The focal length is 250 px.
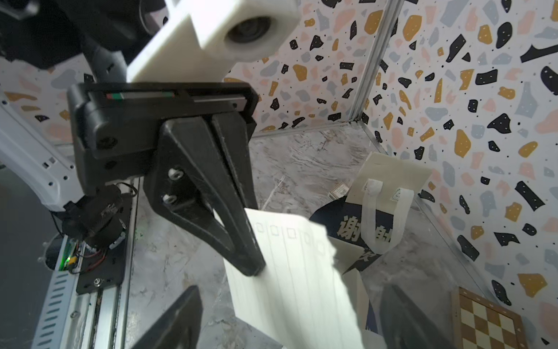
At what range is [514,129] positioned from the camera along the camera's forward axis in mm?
456

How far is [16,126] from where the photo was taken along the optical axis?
0.348 m

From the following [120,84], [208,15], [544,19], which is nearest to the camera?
[208,15]

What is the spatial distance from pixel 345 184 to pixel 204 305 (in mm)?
436

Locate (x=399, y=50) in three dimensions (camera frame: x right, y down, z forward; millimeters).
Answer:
(357, -343, 681)

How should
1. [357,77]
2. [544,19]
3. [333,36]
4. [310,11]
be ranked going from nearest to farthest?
[544,19] → [310,11] → [333,36] → [357,77]

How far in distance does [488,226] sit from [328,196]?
14.52 inches

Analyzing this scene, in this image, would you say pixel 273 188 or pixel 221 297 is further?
pixel 273 188

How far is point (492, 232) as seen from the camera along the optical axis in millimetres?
531

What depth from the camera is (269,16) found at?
8.6 cm

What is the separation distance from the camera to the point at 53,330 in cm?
44.1

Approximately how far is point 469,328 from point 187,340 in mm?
583

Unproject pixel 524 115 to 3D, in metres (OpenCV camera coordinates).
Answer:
(0.472, -0.106, 0.435)

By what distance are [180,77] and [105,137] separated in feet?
0.152

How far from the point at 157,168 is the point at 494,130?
2.097 ft

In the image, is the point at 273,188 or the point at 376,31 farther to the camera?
the point at 376,31

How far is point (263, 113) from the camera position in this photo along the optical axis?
821mm

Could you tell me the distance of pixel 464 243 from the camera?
60.1cm

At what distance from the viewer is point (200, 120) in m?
0.125

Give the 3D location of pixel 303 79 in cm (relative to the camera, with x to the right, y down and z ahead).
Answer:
(8.1, -28.7, 77.2)

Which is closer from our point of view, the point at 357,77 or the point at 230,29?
the point at 230,29

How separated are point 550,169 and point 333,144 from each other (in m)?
0.497

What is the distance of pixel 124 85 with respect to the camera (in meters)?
0.119
